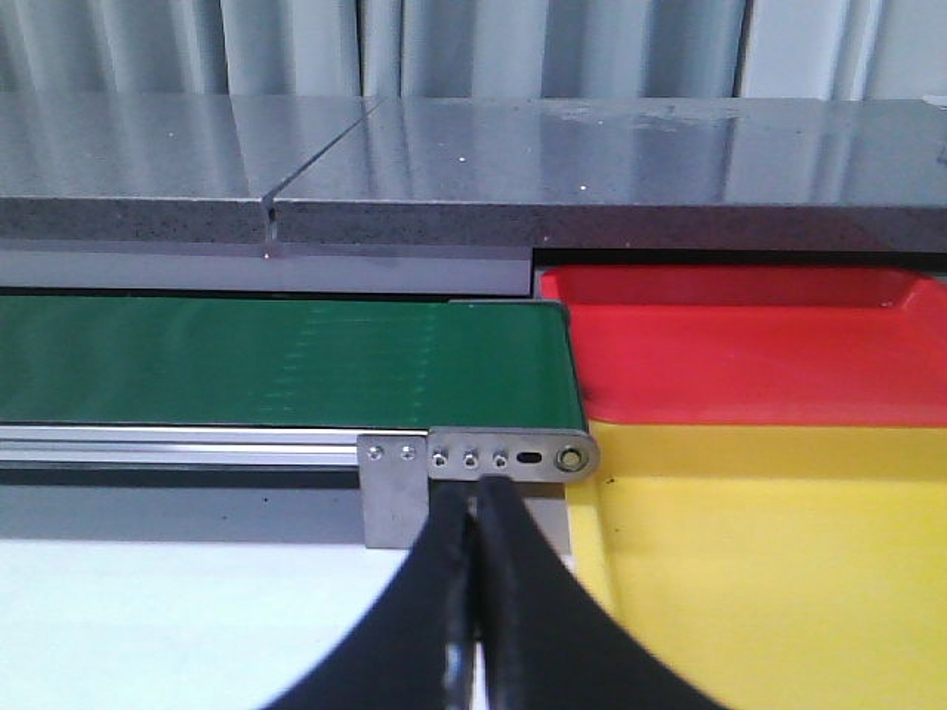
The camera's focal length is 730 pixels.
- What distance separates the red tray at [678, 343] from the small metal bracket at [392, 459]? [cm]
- approx 30.1 centimetres
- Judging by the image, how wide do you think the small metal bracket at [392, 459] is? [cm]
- Looks like 3.2 centimetres.
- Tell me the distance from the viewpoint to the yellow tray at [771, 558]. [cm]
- Roughly 35.9 centimetres.
